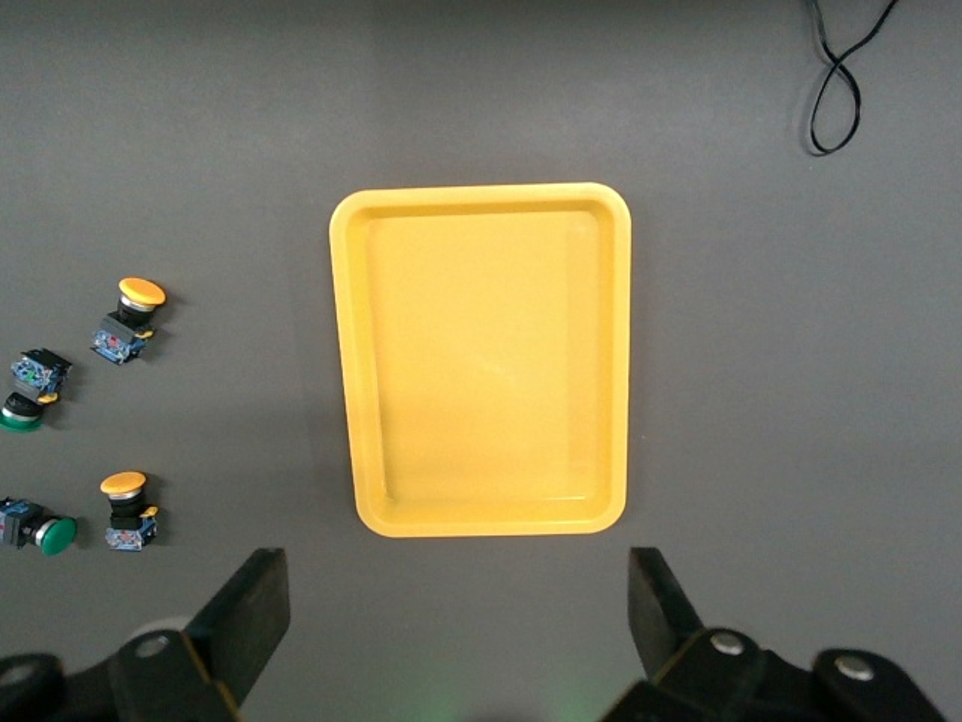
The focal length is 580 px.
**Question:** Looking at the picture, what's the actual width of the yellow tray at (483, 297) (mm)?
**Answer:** I'd say 263 millimetres.

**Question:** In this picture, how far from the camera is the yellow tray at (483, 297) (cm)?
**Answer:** Estimated at 55.1 centimetres.

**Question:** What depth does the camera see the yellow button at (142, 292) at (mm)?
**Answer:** About 537 millimetres.

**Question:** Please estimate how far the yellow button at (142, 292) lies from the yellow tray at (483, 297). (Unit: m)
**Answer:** Close to 0.318 metres.

